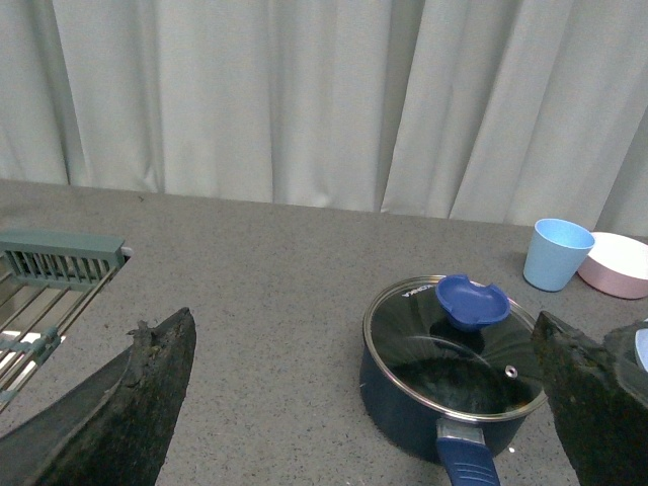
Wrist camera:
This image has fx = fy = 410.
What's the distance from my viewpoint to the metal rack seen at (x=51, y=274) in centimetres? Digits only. 63.0
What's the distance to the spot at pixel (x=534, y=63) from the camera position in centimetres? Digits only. 57.5
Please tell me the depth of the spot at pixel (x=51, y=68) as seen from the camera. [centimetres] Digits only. 66.3
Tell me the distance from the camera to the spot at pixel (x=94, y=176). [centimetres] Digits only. 74.6
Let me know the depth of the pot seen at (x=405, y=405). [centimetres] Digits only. 32.3
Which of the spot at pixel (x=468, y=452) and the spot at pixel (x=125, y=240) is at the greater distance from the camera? spot at pixel (x=125, y=240)
